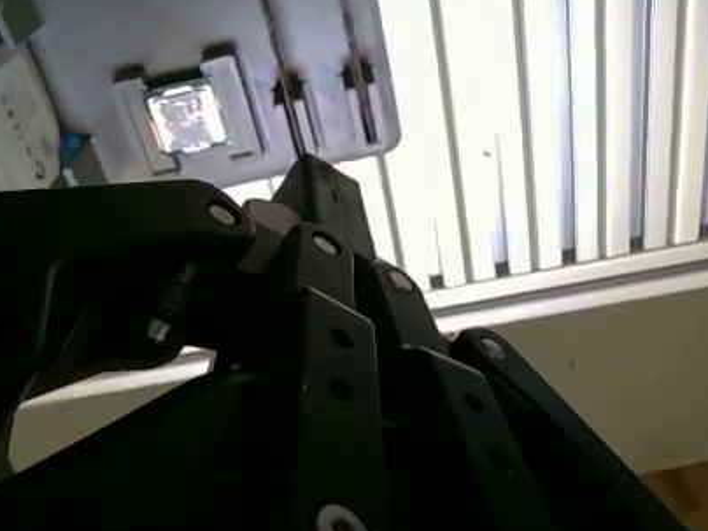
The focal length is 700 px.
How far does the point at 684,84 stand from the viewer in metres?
0.369

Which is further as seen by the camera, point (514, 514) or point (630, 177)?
point (630, 177)

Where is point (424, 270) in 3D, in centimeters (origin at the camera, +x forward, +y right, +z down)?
(42.4, 4.2, 0.3)

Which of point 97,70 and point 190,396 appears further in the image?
point 97,70

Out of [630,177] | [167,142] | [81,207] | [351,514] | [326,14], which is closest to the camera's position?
[351,514]

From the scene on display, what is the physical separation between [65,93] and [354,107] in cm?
14.7

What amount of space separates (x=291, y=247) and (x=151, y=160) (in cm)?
26.3

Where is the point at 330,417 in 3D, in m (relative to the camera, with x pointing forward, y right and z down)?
(0.078, -0.003, 0.017)

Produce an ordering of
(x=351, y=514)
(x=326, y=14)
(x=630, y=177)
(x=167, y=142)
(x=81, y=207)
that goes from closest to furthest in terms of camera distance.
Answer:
1. (x=351, y=514)
2. (x=81, y=207)
3. (x=326, y=14)
4. (x=167, y=142)
5. (x=630, y=177)

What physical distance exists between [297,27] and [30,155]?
13.9cm

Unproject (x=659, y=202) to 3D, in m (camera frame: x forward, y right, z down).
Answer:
(0.409, 0.174, -0.037)

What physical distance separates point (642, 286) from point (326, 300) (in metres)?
0.380

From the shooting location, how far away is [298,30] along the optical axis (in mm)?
327

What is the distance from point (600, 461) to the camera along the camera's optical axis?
9.9 centimetres

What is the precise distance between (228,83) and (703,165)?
0.876 ft

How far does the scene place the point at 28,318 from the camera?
0.245 feet

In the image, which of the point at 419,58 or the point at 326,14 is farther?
the point at 419,58

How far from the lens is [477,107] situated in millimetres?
367

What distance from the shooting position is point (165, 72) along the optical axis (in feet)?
1.095

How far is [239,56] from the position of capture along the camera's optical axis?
332 millimetres

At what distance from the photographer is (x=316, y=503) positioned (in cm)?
6.6

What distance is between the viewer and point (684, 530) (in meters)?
0.093

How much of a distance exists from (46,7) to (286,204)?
0.238 meters
